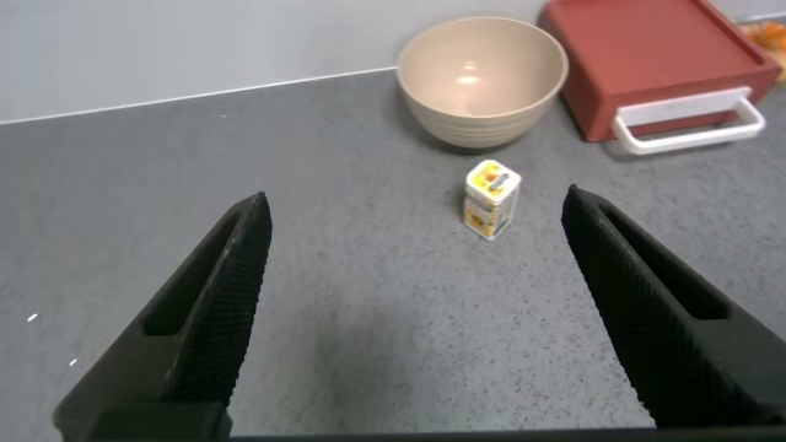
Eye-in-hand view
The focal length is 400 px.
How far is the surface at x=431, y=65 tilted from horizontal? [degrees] 59°
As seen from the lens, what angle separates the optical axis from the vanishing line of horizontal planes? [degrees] 56°
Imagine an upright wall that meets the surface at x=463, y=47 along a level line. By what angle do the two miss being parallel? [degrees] 32°
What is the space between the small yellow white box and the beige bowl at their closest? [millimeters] 47 mm
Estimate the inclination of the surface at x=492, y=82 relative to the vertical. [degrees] 52°
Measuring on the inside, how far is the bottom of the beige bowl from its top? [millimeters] 83 mm
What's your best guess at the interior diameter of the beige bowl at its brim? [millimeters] 190 mm
